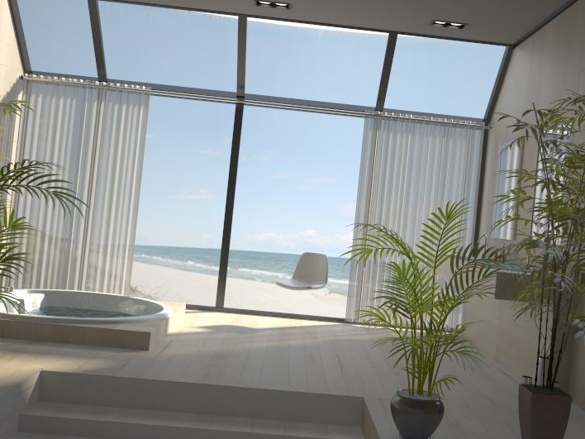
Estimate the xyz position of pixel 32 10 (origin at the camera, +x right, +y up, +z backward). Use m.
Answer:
(-5.44, 4.39, -15.60)

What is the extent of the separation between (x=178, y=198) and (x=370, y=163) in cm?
1064

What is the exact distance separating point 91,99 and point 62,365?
3409 mm

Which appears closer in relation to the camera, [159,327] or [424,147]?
[159,327]

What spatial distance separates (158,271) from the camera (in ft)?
56.3

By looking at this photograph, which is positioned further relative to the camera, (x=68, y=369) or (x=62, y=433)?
(x=68, y=369)

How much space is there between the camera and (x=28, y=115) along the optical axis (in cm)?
709

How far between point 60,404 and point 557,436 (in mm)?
2661

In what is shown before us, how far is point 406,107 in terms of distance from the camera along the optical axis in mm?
17241

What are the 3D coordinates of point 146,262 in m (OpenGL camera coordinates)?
(-3.34, -0.98, -17.07)

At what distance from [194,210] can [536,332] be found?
13.0m

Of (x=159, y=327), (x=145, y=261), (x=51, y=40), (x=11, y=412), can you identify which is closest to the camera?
(x=11, y=412)

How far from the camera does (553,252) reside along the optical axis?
3245mm

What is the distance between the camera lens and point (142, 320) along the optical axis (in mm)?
5418

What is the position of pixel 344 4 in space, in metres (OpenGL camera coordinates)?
(0.43, 1.75, -5.90)

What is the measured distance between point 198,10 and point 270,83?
434 inches

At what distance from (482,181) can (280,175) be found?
10.5 metres

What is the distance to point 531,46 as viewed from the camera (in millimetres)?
6030

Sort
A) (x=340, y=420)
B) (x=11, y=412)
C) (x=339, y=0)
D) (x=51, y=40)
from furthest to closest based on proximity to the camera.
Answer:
(x=51, y=40) → (x=339, y=0) → (x=340, y=420) → (x=11, y=412)

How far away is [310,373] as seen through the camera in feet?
15.6

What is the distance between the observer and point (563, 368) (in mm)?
4621

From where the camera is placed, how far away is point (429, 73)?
17137 mm

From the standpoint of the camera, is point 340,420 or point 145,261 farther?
point 145,261
